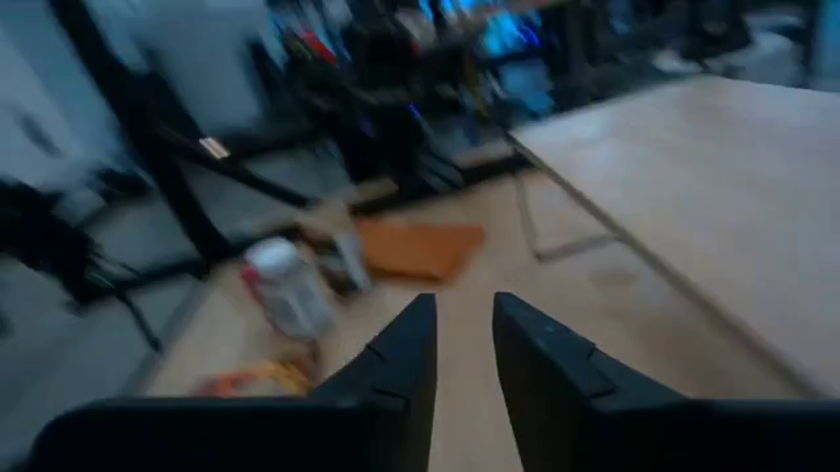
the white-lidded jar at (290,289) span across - 0.067 metres
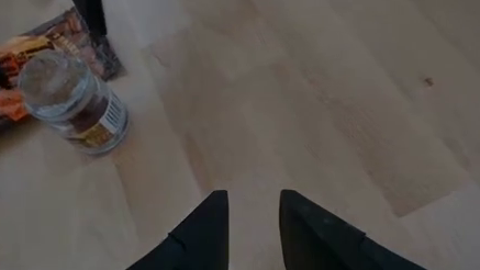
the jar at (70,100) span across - 0.036 metres
